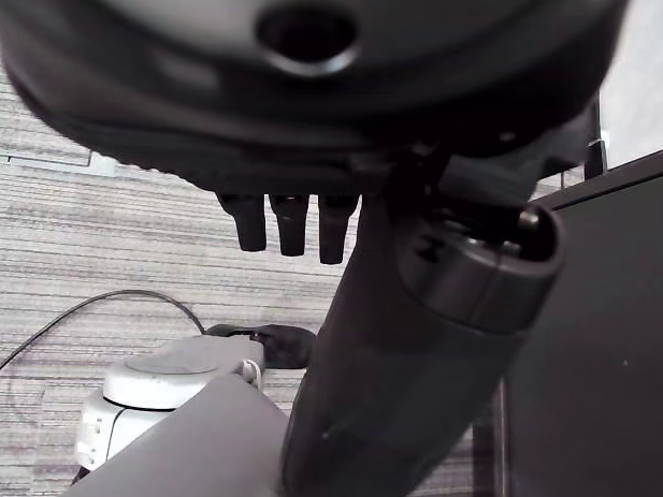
The depth at point column 53, row 230 is 49.8 centimeters.
Looking at point column 460, row 472 and point column 594, row 209, the one further back is point column 460, row 472.
The distance between the lens and point column 232, row 244 is 55.4 centimeters.
From the viewpoint of this photo, point column 67, row 60 is 4.3 centimeters away.
In the real scene, point column 67, row 60 and point column 460, row 472 are separated by 74.4 centimeters, point to point.
Point column 630, row 188 sits deeper in the scene than point column 267, row 192, by 18.5 centimeters.
